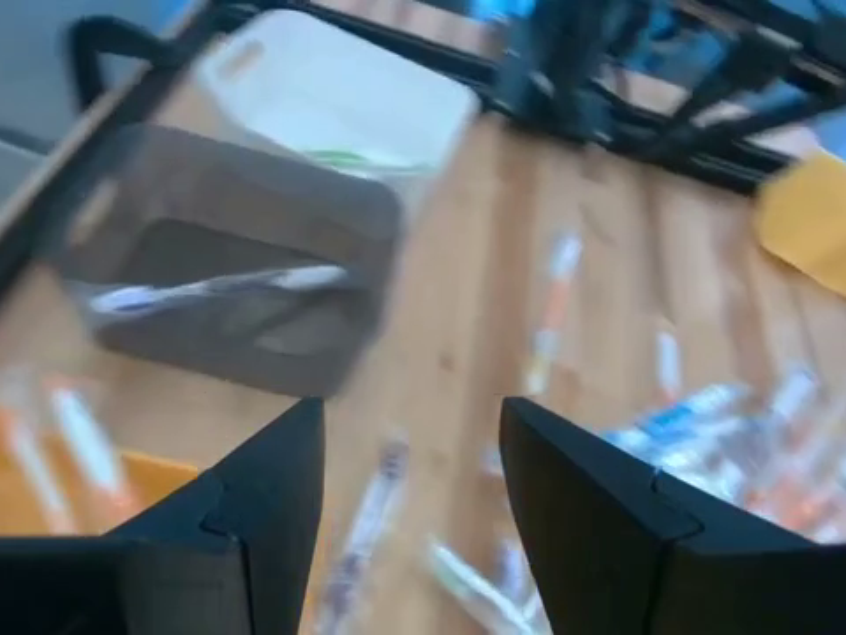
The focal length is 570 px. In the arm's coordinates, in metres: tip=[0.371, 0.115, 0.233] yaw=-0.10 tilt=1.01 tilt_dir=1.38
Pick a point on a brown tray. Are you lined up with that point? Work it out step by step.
Brown tray: pixel (228, 284)
Going straight down, the gripper lands at: (321, 634)
Gap right in the picture ≈ -0.074 m
Gap up in the picture ≈ 0.185 m
Picture right, in the arm's axes = (cos(yaw), sin(yaw)) = (cos(-0.10), sin(-0.10)) = (0.995, -0.100)
Picture up, in the arm's axes = (-sin(yaw), cos(yaw)) = (0.100, 0.995)
Move = gap right × picture right + gap up × picture up = -0.074 × (0.995, -0.100) + 0.185 × (0.100, 0.995) = (-0.055, 0.191) m
Target = tip + move = (0.371, 0.115) + (-0.055, 0.191) = (0.316, 0.306) m
Distance to move = √((-0.055)² + 0.191²) = 0.199 m
Lined up (within 0.02 m)? 0.199 ≥ 0.02, so no
